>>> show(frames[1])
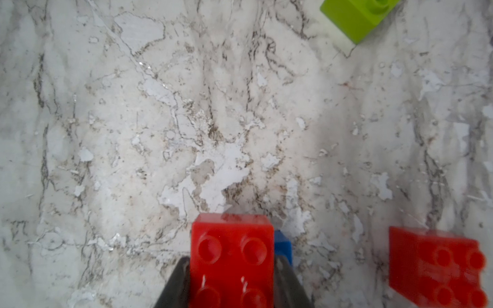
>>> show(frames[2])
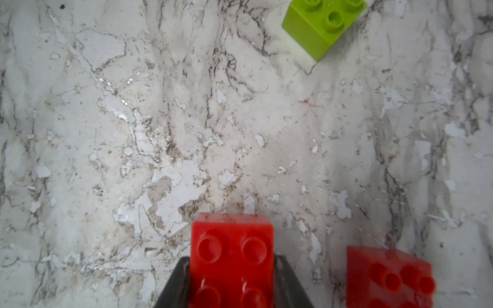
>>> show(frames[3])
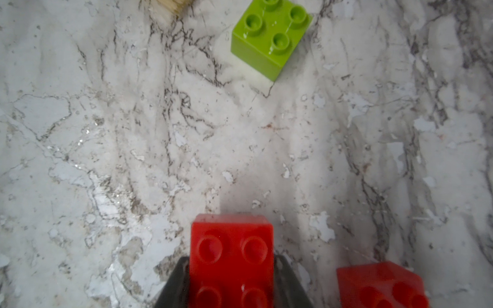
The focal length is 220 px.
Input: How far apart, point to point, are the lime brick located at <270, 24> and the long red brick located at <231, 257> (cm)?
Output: Somewhere around 10.5 cm.
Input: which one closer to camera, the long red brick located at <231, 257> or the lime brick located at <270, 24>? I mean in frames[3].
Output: It looks like the long red brick is nearer.
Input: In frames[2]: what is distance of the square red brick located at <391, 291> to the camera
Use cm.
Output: I'd estimate 11.1 cm.
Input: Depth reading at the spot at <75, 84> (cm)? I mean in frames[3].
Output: The depth is 11.7 cm.
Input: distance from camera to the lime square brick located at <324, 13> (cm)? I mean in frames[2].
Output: 12.3 cm, roughly.
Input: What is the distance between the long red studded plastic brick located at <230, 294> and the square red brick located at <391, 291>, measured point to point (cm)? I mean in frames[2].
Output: 7.9 cm or so.
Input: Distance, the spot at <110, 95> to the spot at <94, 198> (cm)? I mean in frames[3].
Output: ~5.5 cm
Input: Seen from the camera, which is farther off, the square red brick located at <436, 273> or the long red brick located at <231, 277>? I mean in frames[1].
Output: The square red brick is further away.
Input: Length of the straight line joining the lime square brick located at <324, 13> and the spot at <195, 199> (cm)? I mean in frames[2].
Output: The distance is about 12.0 cm.
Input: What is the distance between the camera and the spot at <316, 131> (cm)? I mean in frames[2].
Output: That's 13.7 cm.
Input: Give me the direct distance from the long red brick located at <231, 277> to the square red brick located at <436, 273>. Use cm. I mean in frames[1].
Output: About 10.2 cm.
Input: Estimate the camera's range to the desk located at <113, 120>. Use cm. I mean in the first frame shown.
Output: That's 12.1 cm.
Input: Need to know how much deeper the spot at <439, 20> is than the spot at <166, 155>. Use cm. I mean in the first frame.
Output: By about 2.8 cm.
